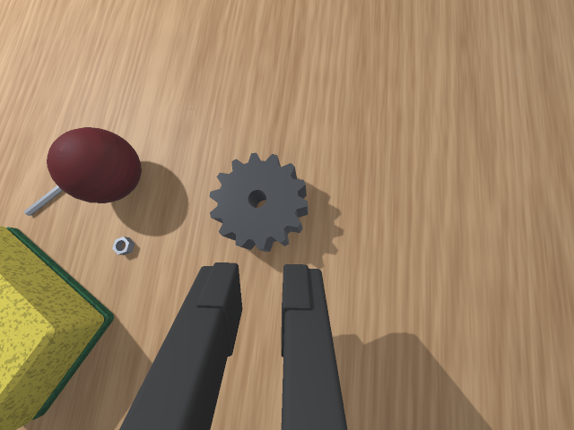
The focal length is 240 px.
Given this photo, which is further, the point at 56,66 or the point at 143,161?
the point at 56,66

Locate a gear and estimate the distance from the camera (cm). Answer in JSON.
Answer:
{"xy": [251, 192], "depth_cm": 13.0}

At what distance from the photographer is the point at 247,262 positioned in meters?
0.14

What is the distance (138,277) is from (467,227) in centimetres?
19.1

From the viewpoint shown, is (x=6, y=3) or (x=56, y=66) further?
(x=6, y=3)

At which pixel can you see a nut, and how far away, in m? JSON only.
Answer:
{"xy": [119, 245], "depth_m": 0.150}

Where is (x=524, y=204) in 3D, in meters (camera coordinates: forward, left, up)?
(0.133, -0.129, 0.006)

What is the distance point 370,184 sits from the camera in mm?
144

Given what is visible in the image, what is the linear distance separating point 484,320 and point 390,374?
5.5 cm

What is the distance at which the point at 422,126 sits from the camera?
0.487 ft

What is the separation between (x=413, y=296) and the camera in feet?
0.42

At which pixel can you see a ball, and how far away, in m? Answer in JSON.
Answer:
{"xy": [93, 165], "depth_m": 0.124}

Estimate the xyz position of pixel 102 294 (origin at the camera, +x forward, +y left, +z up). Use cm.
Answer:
(14.7, 11.1, -4.8)

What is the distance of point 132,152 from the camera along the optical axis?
0.464 feet

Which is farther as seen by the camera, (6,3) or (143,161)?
(6,3)

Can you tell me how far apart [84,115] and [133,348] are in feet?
0.54

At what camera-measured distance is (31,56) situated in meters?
0.20

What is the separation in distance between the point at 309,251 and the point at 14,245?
17.5cm

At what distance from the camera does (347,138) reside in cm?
15.2

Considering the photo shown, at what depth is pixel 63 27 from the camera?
0.656 ft
